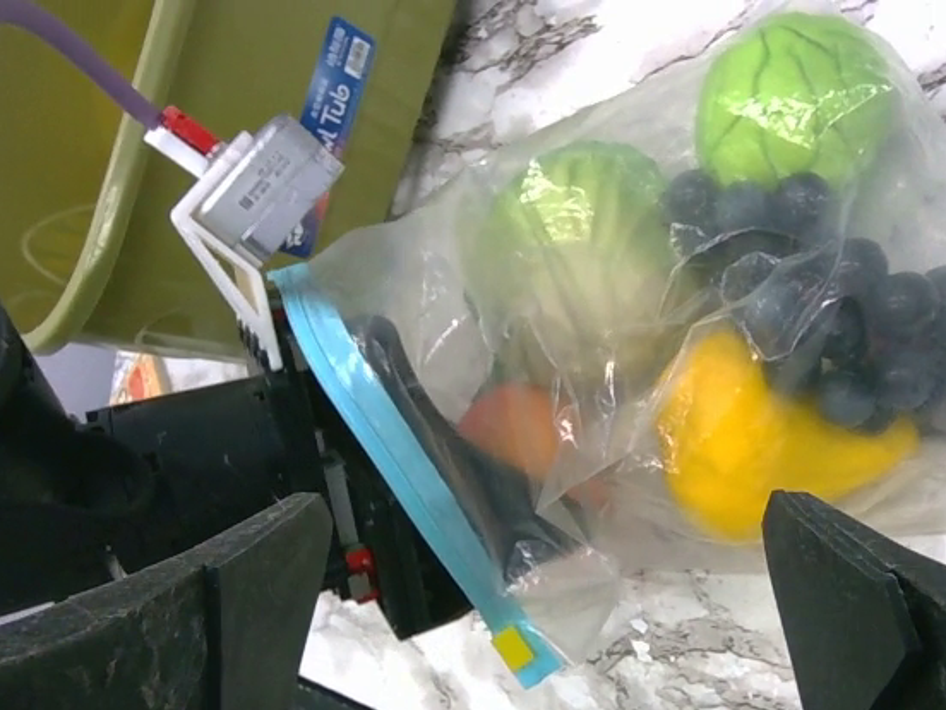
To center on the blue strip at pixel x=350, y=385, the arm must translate left.
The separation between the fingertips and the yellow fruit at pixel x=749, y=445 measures 10.1 centimetres.
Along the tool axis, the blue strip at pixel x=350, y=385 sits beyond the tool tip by 5.5 centimetres.
